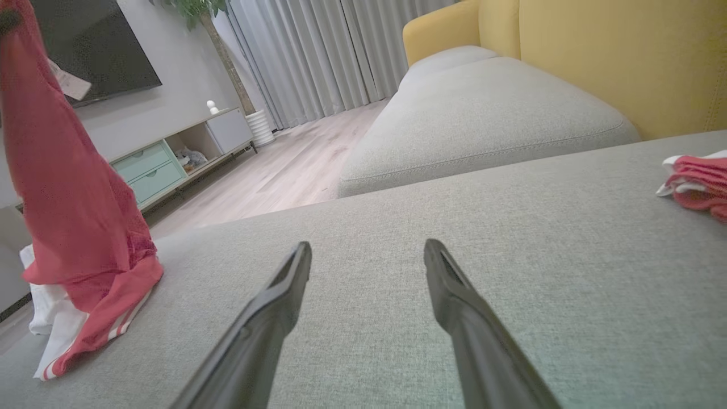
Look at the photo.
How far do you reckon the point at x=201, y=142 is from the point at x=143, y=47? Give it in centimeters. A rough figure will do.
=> ~89 cm
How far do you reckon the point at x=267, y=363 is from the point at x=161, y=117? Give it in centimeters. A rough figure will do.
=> ~305 cm
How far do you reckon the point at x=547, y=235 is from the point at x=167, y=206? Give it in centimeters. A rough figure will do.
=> ~270 cm
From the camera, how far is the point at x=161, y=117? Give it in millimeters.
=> Its depth is about 2378 mm.
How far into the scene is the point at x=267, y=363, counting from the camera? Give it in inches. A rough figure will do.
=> 3 in from the camera.
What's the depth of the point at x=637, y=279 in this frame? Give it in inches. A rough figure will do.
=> The point at x=637, y=279 sits about 6 in away.
